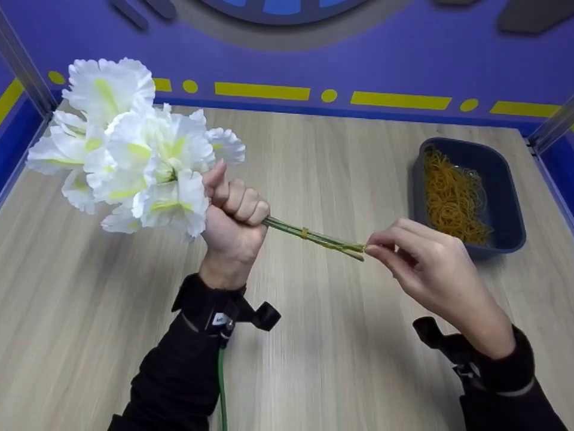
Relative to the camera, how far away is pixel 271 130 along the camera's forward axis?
73.9cm

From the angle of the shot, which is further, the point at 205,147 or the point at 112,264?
the point at 112,264

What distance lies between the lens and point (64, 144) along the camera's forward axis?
0.313 m

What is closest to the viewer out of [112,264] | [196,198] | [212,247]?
[196,198]

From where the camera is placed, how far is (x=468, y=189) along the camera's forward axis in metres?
0.693

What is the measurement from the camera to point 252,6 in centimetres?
56.9

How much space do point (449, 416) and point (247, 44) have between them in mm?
716

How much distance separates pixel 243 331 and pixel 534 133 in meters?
0.823

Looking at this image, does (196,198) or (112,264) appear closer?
(196,198)

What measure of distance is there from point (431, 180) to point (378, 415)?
440mm

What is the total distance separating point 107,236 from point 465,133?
32.32 inches

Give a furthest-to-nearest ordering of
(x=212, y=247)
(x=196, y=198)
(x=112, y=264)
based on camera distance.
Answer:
(x=112, y=264), (x=212, y=247), (x=196, y=198)

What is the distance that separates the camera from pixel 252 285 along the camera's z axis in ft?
1.791

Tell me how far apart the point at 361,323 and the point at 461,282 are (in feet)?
0.760

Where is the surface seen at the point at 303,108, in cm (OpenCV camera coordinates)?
(3.7, -25.5, 75.7)

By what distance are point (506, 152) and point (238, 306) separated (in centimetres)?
72.7

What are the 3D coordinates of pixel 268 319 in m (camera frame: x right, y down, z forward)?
(-0.023, 0.123, 0.377)

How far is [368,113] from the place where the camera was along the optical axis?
30.65 inches

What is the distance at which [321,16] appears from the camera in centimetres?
58.9

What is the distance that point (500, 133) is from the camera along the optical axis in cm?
80.4

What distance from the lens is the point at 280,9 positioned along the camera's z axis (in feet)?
1.883

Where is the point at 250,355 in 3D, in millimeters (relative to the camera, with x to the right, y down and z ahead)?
(-58, 216, 489)
